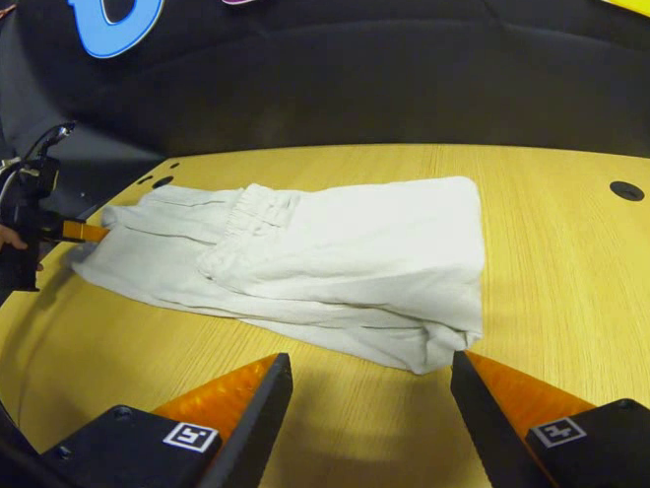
| closest between pixel (226,437) and the wooden table at (615,303) | pixel (226,437) |
| pixel (430,411) depth from viewpoint | 0.165m |
| measured depth of pixel (231,360) | 0.233m |
| the wooden table at (615,303) ↔ pixel (134,386) distance | 0.425m |
